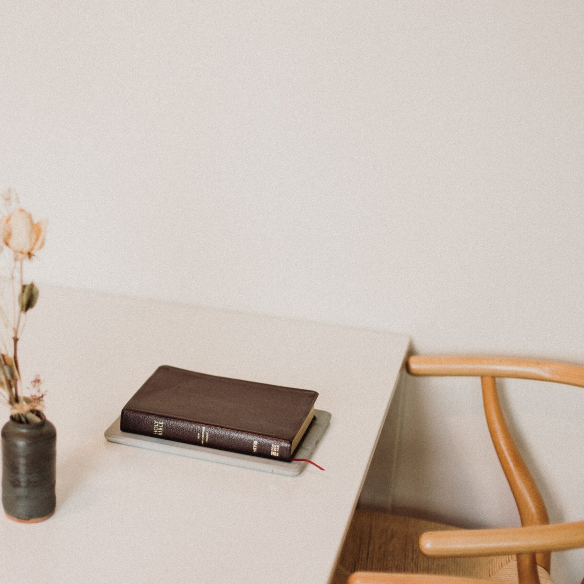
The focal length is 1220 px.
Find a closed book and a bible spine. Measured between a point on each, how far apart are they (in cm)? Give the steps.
Closed book: pixel (220, 412), depth ≈ 153.0 cm
Bible spine: pixel (206, 434), depth ≈ 149.5 cm
Offset in the image plane ≈ 3.0 cm
Depth offset = 153.0 - 149.5 = 3.5 cm
Straight-line distance = √(offset in the image plane² + depth offset²) = √(3.0² + 3.5²) = 4.6 cm
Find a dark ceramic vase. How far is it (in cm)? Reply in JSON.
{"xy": [29, 470], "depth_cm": 133.4}
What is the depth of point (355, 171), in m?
1.830
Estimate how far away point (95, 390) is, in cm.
166.5
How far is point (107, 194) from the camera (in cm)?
198.7
